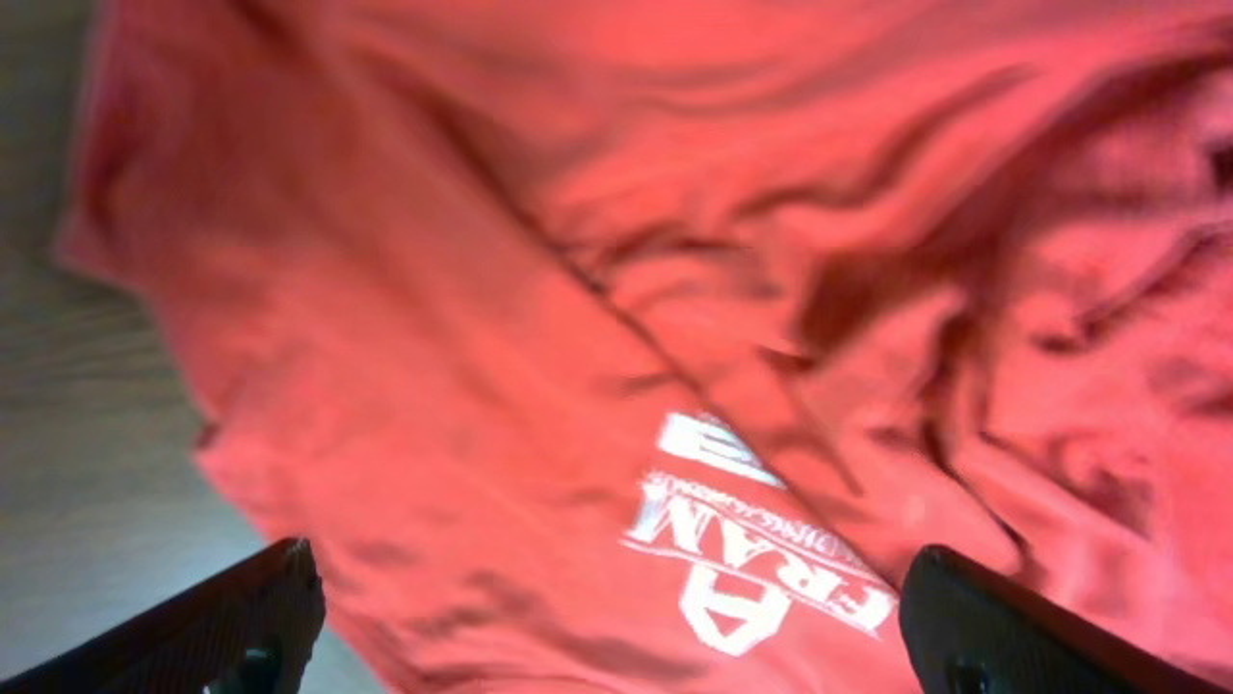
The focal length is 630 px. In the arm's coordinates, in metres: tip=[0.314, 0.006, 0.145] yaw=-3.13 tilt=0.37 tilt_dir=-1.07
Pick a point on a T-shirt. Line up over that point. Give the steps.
T-shirt: pixel (682, 301)
Spot straight below the gripper: (682, 392)
Gap right in the picture ≈ -0.001 m
Gap up in the picture ≈ 0.035 m
Picture right, in the arm's axes = (cos(yaw), sin(yaw)) = (cos(-3.13), sin(-3.13)) = (-1.000, -0.012)
Picture up, in the arm's axes = (-sin(yaw), cos(yaw)) = (0.012, -1.000)
Move = gap right × picture right + gap up × picture up = -0.001 × (-1.000, -0.012) + 0.035 × (0.012, -1.000) = (0.001, -0.035) m
New position = tip + move = (0.314, 0.006) + (0.001, -0.035) = (0.315, -0.029) m
Distance to move = √(0.001² + (-0.035)²) = 0.035 m
Already lined up (within 0.02 m)? 0.035 ≥ 0.02, so no
